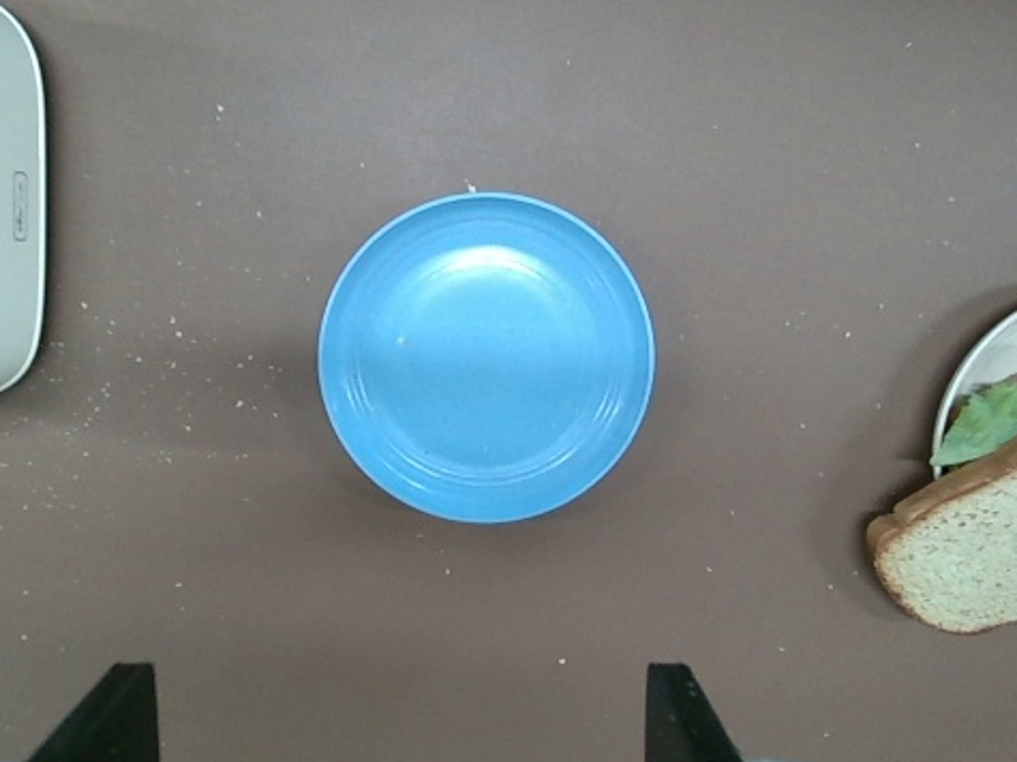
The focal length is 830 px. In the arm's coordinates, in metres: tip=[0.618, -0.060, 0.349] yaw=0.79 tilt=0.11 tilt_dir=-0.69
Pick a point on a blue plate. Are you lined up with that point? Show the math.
Blue plate: pixel (484, 362)
Where the gripper would land: (434, 358)
Gap right in the picture ~ 0.030 m
Gap up in the picture ~ -0.004 m
Picture right, in the arm's axes = (cos(yaw), sin(yaw)) = (cos(0.79), sin(0.79)) = (0.704, 0.710)
Picture up, in the arm's axes = (-sin(yaw), cos(yaw)) = (-0.710, 0.704)
Move = gap right * picture right + gap up * picture up = 0.030 * (0.704, 0.710) + (-0.004) * (-0.710, 0.704) = (0.024, 0.018) m
New position = tip + move = (0.618, -0.060) + (0.024, 0.018) = (0.642, -0.042) m
Length of the move = sqrt(0.024**2 + 0.018**2) = 0.030 m
Lined up (within 0.02 m)? 0.030 >= 0.02, so no
